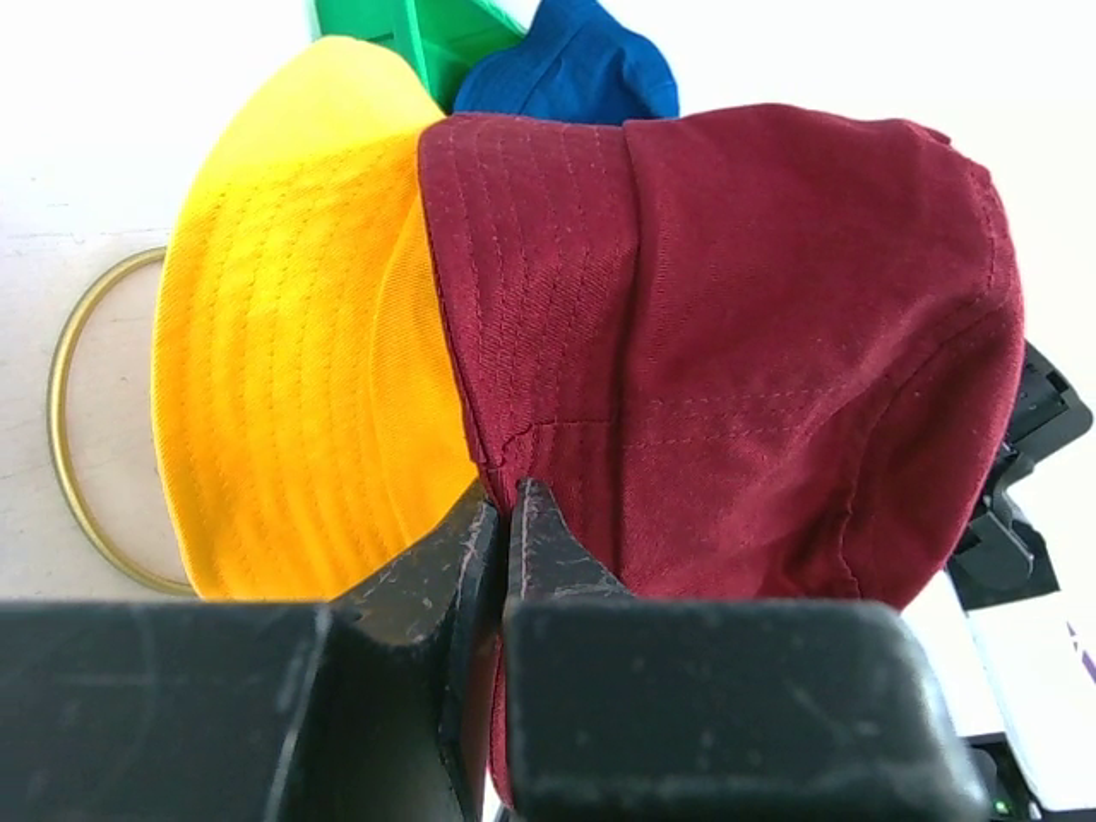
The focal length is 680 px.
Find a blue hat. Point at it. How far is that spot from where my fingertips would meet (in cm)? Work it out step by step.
Where the fingertips would meet: pixel (511, 493), depth ≈ 14.9 cm
Blue hat: pixel (574, 71), depth ≈ 53.6 cm
Ahead = object depth − fingertip depth = 53.6 − 14.9 = 38.7 cm
Right of the fingertips ≈ 3.7 cm
Down from the fingertips ≈ -29.5 cm
Distance = √(ahead² + right² + down²) = √(38.7² + 3.7² + (-29.5)²) = 48.8 cm
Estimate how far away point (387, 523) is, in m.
0.15
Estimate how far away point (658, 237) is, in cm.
15.1
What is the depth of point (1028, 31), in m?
0.61
